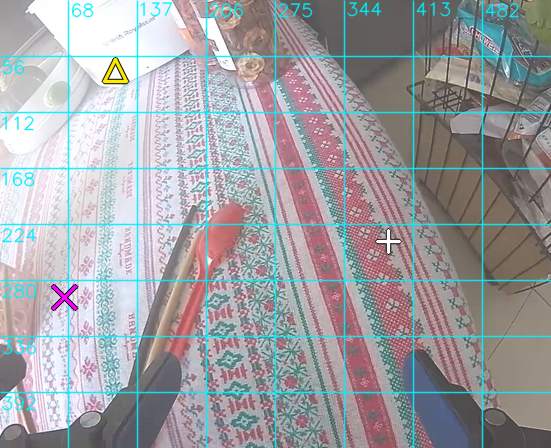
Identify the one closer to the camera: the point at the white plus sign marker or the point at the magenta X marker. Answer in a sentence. Checking the point at the white plus sign marker against the point at the magenta X marker, the one with less depth is the point at the white plus sign marker.
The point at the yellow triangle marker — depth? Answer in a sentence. The estimated depth of the point at the yellow triangle marker from the camera is 0.303 m.
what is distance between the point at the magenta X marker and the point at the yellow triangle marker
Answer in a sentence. Going straight from the point at the magenta X marker to the point at the yellow triangle marker covers 0.258 m.
